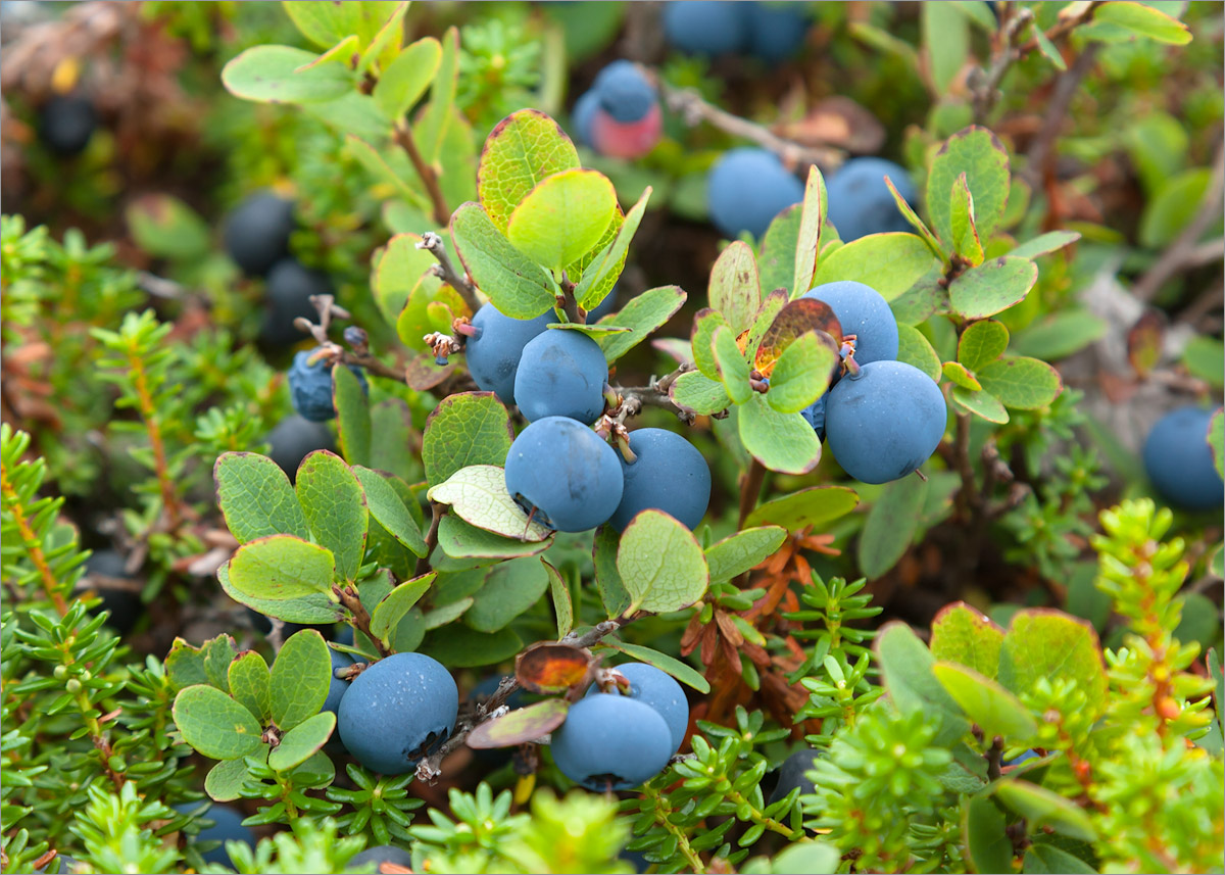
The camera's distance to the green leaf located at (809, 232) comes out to 10.8 cm.
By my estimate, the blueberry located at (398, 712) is 10.3 cm from the camera.
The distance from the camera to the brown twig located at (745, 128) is 16.7 cm.
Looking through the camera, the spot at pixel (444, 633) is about 11.6 cm away.
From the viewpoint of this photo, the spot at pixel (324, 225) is 17.0 cm away.
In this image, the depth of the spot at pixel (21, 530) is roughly 12.3 cm.
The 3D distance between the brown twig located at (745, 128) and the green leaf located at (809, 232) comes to 6.3 cm.
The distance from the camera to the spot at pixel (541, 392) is 10.4 cm.
